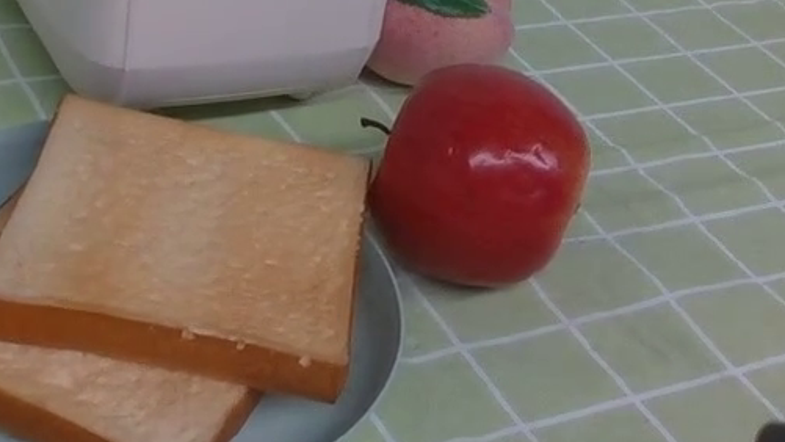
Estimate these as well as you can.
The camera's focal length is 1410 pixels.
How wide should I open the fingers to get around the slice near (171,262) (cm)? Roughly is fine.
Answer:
About 11 cm
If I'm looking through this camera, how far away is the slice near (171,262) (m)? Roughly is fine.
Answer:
About 0.46 m
